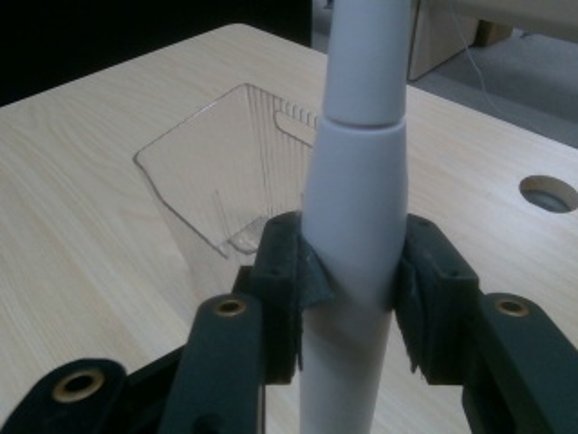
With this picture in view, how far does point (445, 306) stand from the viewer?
72 millimetres

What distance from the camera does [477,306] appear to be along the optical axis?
6.9cm

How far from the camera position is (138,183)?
382 millimetres

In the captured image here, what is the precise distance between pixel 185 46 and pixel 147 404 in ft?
2.04

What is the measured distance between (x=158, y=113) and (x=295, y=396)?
36.4cm

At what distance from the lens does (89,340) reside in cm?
27.0

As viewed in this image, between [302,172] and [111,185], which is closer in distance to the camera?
[302,172]

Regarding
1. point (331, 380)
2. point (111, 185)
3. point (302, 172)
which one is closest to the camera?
point (331, 380)

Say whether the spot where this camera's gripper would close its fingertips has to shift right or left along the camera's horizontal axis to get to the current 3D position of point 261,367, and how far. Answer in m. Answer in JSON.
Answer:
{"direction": "left", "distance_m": 0.019}

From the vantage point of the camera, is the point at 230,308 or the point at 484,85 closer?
the point at 230,308

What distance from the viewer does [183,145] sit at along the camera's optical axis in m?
0.25

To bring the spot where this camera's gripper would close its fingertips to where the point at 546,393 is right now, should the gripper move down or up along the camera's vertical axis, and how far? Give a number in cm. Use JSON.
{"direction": "down", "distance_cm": 1.7}

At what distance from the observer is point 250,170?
29.7 cm

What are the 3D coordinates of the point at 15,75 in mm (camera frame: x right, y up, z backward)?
(-408, 212, -605)

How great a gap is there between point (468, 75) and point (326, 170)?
2049 millimetres

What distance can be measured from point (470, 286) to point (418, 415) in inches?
7.28

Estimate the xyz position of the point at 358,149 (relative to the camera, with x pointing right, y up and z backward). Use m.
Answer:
(0.014, 0.013, -0.076)

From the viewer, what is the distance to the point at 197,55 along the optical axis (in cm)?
57.3

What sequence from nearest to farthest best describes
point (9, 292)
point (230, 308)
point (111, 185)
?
point (230, 308)
point (9, 292)
point (111, 185)

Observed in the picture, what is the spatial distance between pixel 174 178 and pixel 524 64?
2.16m

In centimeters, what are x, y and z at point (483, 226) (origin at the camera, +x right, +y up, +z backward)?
(16.1, -0.8, -31.6)

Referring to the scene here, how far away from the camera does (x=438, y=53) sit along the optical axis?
179.9 cm

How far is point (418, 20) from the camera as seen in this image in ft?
5.16

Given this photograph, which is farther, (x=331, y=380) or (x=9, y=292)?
(x=9, y=292)

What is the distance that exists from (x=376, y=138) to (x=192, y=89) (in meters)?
0.47

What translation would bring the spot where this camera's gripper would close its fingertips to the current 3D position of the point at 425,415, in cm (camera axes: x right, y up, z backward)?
(6.3, -10.7, -10.8)

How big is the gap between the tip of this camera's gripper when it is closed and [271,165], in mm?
182
